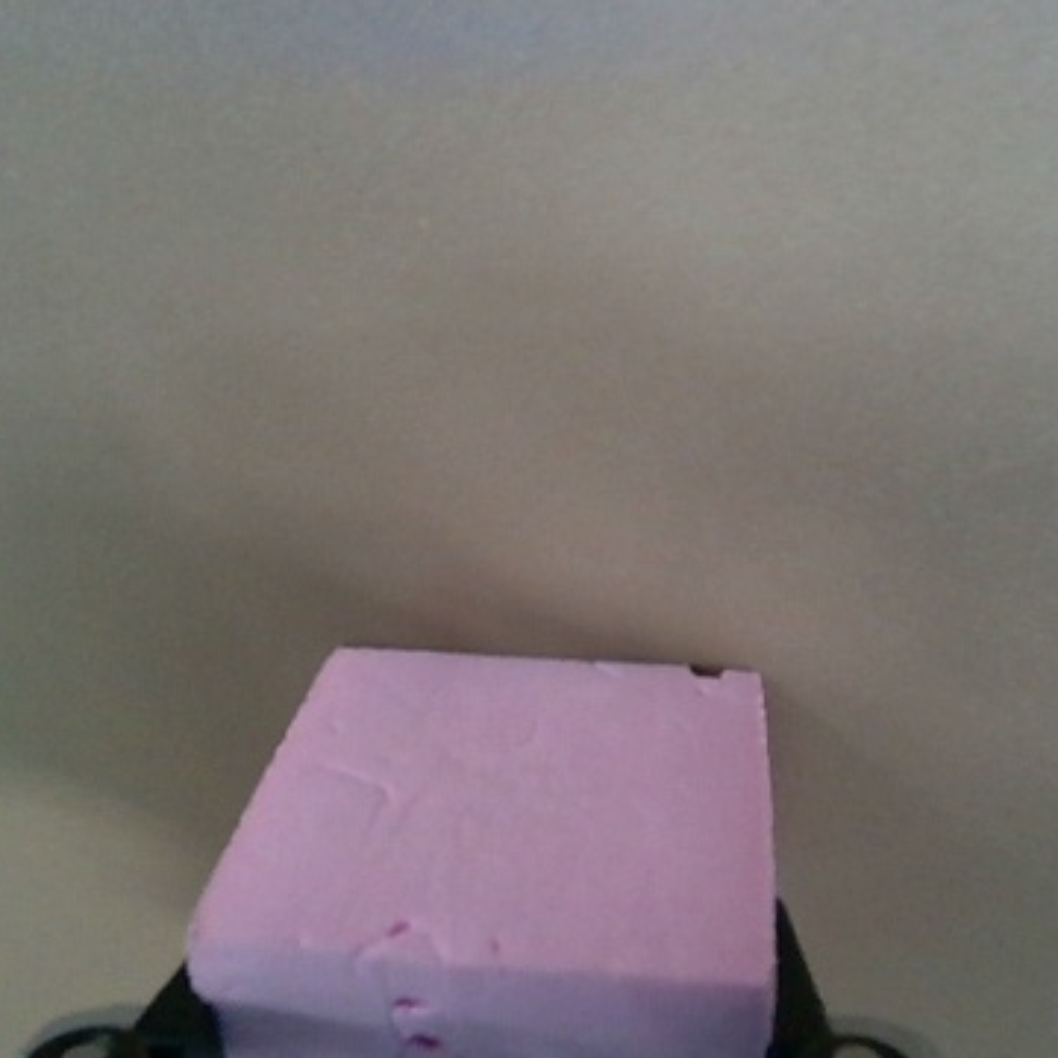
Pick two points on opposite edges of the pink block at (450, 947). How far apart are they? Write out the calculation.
Real span ≈ 6.1 cm
Endpoints: (192, 947), (771, 947)
Span in pixels = 771 - 192 = 579 px
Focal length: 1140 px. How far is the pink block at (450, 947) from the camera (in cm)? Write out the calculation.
Depth = focal length × real span / span in pixels = 1140 × 6.1 / 579 = 12.0 cm
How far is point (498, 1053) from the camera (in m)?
0.121
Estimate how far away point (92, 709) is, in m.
0.181
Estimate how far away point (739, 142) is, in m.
0.131
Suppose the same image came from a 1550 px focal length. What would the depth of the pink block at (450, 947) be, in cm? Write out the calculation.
Depth = focal length × real span / span in pixels = 1550 × 6.1 / 579 = 16.3 cm
